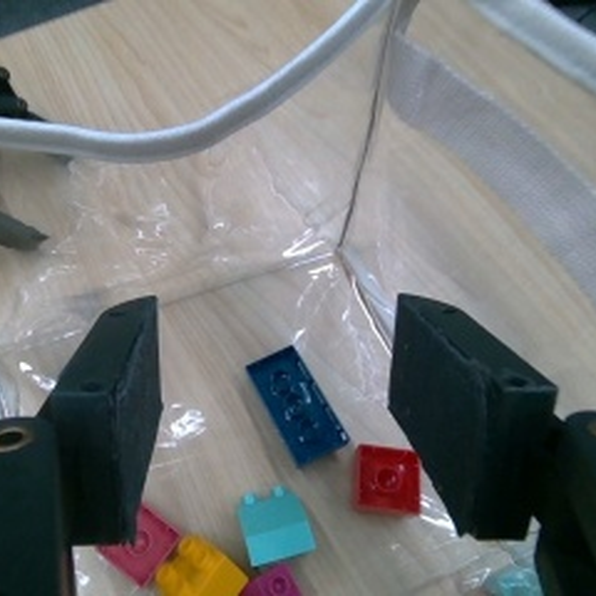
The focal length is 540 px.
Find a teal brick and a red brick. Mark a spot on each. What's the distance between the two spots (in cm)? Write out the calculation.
Teal brick: pixel (276, 525), depth ≈ 25.7 cm
Red brick: pixel (386, 478), depth ≈ 27.6 cm
Difference in the image plane ≈ 6.0 cm
Depth difference = 27.6 − 25.7 = 1.9 cm
Straight-line distance = √(difference in the image plane² + depth difference²) = √(6.0² + 1.9²) = 6.3 cm
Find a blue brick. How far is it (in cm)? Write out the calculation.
Position in the image: (299, 406)
Edges: (270, 353), (324, 454)
Size in pixels = √((324 − 270)² + (454 − 353)²) = 115 px
True size ≈ 6.3 cm
Depth = focal length × true size / size in pixels = 540 × 6.3 / 115 = 29.6 cm
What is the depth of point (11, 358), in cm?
32.7
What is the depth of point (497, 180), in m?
0.201
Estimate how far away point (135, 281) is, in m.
0.350
